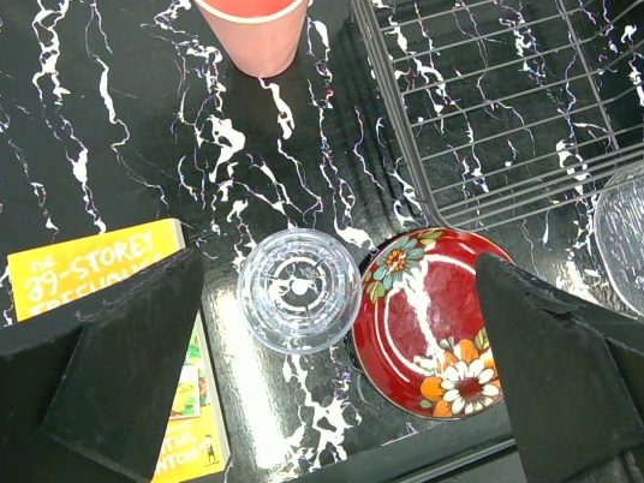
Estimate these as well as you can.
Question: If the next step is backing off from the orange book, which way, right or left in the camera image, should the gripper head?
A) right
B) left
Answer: A

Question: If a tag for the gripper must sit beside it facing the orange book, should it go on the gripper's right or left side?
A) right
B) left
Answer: B

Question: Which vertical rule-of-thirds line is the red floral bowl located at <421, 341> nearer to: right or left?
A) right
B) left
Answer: A

